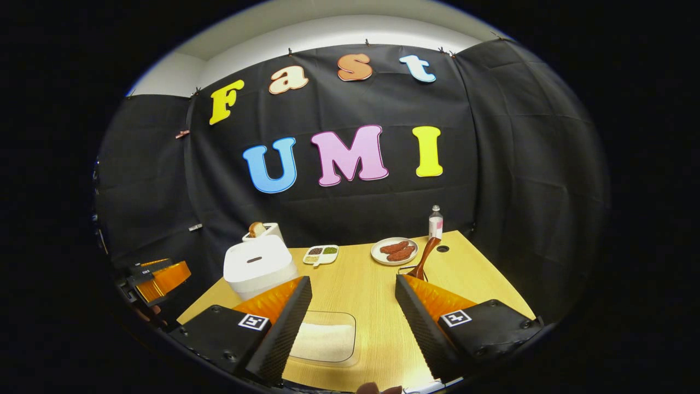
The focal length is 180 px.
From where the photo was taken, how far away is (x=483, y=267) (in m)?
0.46

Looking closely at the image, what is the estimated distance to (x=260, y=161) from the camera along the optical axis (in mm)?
841

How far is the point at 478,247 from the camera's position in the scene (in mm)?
898

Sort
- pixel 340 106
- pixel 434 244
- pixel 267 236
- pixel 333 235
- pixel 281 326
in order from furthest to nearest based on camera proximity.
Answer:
pixel 333 235 → pixel 340 106 → pixel 267 236 → pixel 434 244 → pixel 281 326

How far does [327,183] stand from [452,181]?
0.72 meters

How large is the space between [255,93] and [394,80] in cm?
80.7

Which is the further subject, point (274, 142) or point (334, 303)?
point (274, 142)

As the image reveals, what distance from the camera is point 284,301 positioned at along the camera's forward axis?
0.09 meters

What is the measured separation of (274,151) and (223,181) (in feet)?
1.28

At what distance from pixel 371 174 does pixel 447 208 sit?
0.52 metres

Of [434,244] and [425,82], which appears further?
[425,82]

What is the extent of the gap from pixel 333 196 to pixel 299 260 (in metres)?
0.40

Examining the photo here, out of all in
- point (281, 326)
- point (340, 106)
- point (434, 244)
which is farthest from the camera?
point (340, 106)

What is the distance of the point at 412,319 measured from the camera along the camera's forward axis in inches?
3.40

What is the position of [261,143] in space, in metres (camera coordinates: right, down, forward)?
(-0.487, -0.359, 0.813)

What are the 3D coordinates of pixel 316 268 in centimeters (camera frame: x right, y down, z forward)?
(-14.4, 32.2, 68.1)

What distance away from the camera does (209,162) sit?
779mm

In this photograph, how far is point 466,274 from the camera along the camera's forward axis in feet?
1.52

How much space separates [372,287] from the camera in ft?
1.73

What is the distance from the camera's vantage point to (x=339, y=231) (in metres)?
0.96

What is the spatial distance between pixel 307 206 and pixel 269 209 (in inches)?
9.15

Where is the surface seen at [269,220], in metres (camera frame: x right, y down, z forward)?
(-0.474, 0.123, 0.937)

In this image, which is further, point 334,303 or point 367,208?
point 367,208
